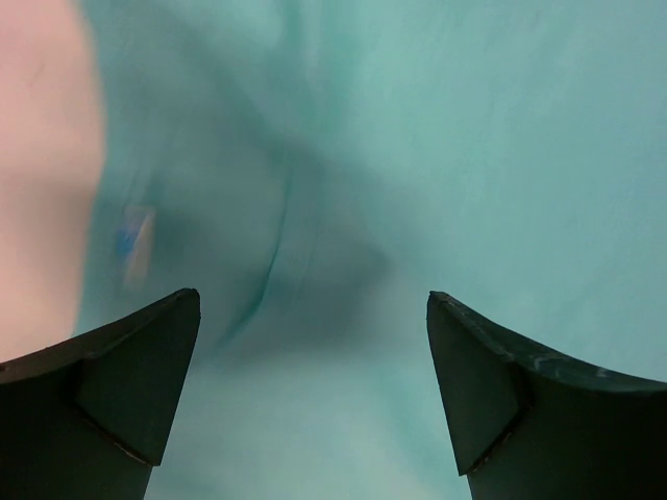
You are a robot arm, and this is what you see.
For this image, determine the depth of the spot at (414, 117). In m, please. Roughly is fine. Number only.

0.16

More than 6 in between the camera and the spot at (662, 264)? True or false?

True.

